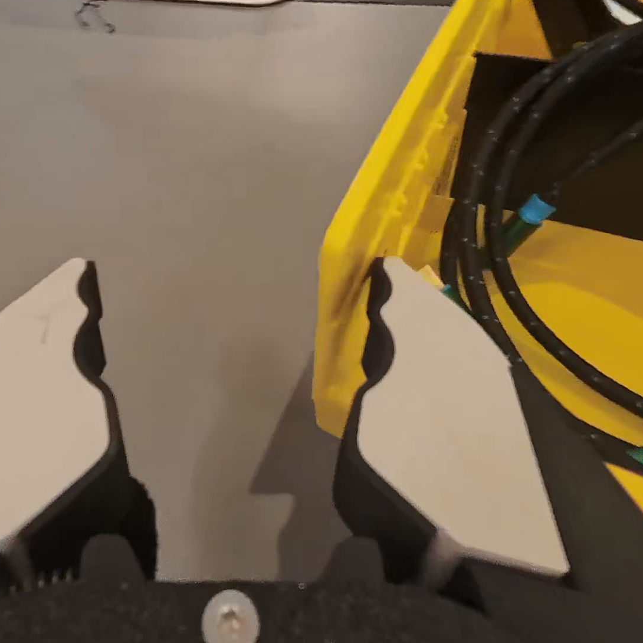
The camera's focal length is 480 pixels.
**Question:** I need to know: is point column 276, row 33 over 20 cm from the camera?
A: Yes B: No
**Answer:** A

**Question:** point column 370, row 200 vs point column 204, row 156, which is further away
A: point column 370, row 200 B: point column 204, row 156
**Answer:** B

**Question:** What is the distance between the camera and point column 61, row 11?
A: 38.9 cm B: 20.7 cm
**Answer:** A

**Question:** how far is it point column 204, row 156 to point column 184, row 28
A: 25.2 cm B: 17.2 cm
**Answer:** B

